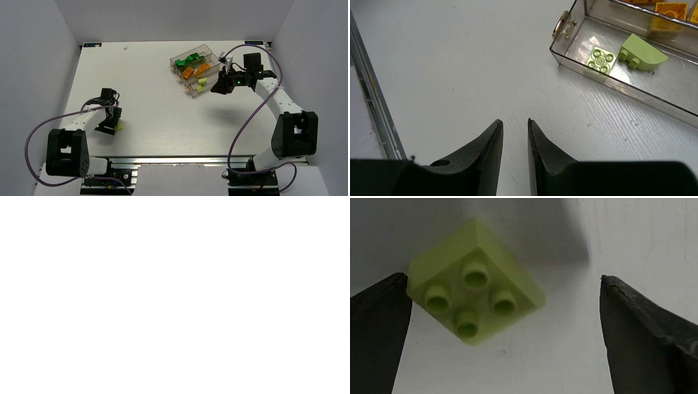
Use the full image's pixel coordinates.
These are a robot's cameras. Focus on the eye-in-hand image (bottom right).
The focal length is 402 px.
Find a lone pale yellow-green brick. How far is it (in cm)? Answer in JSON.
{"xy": [474, 296], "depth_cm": 13.7}
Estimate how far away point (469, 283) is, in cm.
13.1
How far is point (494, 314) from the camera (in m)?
0.139
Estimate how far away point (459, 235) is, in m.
0.142
